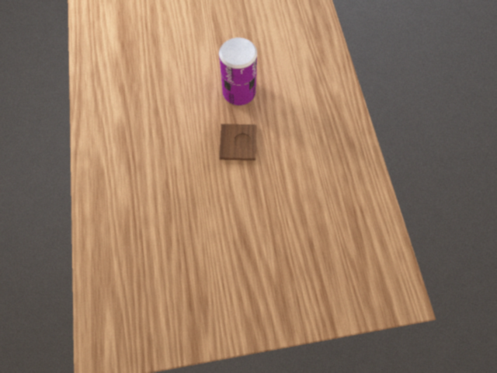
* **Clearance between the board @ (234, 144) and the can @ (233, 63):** 0.044 meters
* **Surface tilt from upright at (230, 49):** 90 deg
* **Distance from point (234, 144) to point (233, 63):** 0.148 meters
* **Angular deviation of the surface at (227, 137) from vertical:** 90 deg
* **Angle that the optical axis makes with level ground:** 68 deg
